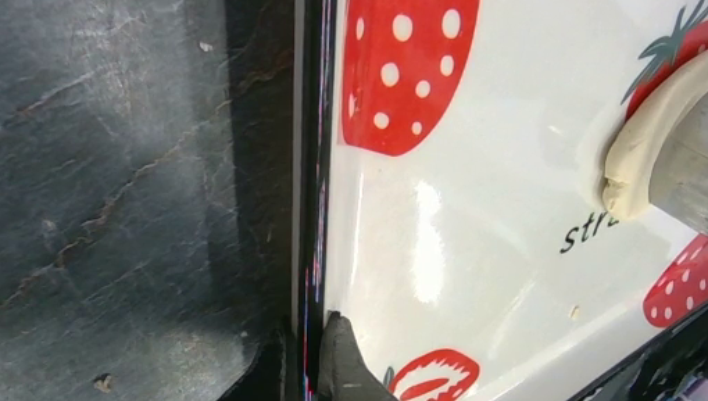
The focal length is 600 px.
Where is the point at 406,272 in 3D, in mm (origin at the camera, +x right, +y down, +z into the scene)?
(14, 20, 167)

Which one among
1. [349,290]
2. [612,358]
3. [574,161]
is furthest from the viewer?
[612,358]

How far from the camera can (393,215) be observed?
15.1cm

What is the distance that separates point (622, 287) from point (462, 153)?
17.4 cm

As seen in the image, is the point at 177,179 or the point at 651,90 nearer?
the point at 177,179

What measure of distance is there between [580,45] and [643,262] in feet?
0.526

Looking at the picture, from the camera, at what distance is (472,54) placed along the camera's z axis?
0.461ft

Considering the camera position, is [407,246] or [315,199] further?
[407,246]

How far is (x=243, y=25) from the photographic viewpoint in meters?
0.102

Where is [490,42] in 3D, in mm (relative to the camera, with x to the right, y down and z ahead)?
(31, -36, 143)

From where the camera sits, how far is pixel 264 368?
104 millimetres

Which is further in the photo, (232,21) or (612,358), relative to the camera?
(612,358)

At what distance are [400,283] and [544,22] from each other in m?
0.075

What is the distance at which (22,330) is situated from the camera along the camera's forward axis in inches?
4.03

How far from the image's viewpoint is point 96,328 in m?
0.112

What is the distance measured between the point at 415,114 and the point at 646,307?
9.79 inches

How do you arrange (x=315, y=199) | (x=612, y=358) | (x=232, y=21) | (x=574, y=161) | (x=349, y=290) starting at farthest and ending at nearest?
(x=612, y=358)
(x=574, y=161)
(x=349, y=290)
(x=315, y=199)
(x=232, y=21)

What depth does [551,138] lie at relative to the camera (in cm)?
18.1

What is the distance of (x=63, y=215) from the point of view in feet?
0.319

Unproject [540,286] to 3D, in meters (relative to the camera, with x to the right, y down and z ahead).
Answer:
(0.070, 0.033, 0.230)

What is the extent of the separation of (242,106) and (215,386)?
0.073 meters

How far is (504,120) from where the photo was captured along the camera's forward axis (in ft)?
0.529

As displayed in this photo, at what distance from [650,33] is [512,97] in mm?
58
